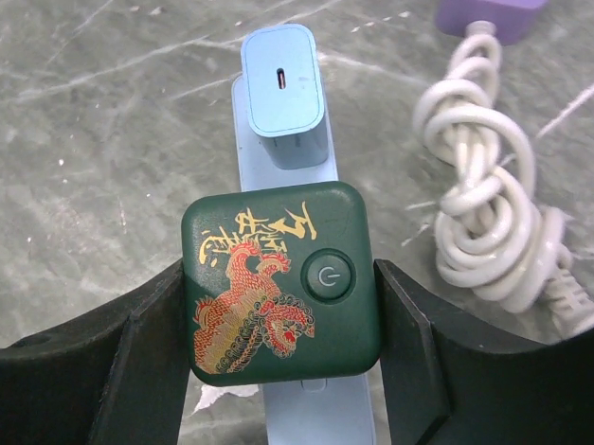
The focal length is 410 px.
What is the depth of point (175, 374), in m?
0.115
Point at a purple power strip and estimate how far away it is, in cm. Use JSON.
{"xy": [493, 9], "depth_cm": 20.7}
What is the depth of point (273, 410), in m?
0.159
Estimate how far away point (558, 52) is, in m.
0.229
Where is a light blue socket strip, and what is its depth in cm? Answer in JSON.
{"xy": [317, 409], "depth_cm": 15.9}
